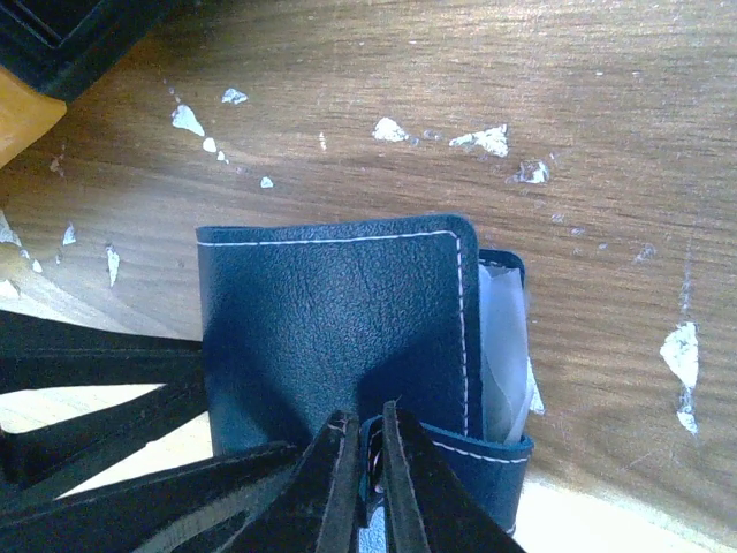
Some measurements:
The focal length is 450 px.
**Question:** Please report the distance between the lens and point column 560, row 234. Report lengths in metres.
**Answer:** 0.098 metres

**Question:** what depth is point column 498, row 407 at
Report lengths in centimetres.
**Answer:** 9.2 centimetres

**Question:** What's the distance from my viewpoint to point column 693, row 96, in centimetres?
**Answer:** 8.5 centimetres

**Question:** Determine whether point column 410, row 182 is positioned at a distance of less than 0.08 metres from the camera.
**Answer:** no

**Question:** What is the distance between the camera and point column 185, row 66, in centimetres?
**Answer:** 13.4 centimetres

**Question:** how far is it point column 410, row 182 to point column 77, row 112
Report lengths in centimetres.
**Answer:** 12.6 centimetres

